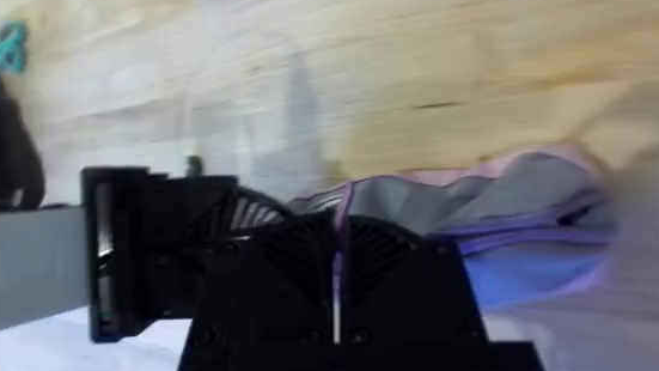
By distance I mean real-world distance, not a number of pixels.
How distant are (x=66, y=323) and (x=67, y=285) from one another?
45.1 centimetres

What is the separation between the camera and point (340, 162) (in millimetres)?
359

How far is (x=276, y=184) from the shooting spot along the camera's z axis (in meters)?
0.396

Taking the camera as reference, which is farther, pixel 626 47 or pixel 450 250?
pixel 626 47

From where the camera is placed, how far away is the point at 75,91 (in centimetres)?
58.0

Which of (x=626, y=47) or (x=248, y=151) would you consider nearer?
(x=626, y=47)

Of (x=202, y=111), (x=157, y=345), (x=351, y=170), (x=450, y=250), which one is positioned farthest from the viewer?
(x=157, y=345)

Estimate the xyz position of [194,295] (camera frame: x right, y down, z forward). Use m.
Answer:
(-0.081, 0.065, 0.262)

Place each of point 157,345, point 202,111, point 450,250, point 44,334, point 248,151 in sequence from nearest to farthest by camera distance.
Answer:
point 450,250 → point 248,151 → point 202,111 → point 157,345 → point 44,334

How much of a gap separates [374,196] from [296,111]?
13.0 centimetres

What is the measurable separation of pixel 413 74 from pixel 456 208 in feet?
0.355

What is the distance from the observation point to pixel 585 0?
26.0cm

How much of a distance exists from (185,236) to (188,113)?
230mm

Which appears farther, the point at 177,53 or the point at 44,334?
the point at 44,334

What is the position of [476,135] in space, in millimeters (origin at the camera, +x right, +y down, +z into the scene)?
(100, -34, 297)

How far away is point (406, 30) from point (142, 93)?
1.063 feet

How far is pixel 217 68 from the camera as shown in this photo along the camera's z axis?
433 millimetres

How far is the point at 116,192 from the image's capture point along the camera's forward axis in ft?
0.851

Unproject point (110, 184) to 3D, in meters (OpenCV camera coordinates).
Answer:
(-0.129, 0.000, 0.259)

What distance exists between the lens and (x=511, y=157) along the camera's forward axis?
0.279 m

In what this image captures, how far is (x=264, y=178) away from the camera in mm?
404

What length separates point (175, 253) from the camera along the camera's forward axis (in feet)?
0.867

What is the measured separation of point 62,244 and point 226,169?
0.202m
